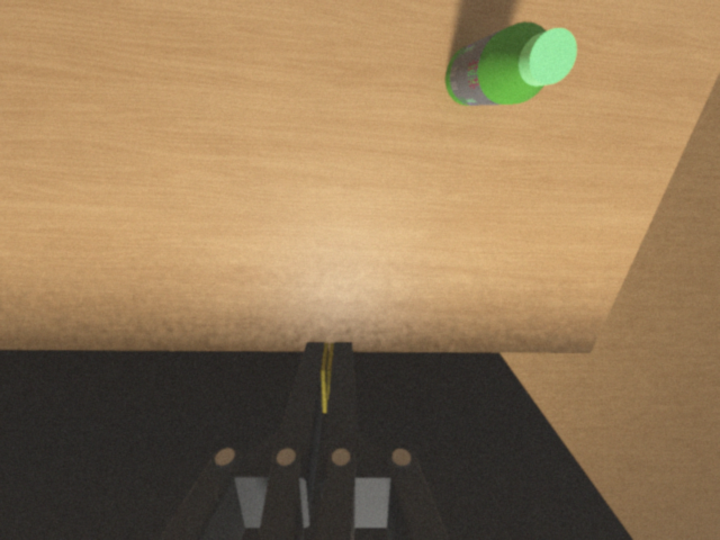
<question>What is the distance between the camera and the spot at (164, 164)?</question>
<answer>0.337 meters</answer>
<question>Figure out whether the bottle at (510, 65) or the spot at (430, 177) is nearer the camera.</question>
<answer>the bottle at (510, 65)</answer>
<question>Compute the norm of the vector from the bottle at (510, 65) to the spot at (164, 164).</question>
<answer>0.317 meters</answer>
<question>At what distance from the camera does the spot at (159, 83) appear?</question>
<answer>0.308 meters</answer>
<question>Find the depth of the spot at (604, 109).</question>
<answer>0.353 meters</answer>
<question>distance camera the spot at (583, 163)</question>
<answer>0.376 meters</answer>
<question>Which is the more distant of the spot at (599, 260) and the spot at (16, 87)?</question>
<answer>the spot at (599, 260)</answer>
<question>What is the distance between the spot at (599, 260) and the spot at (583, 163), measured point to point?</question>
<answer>0.133 meters</answer>
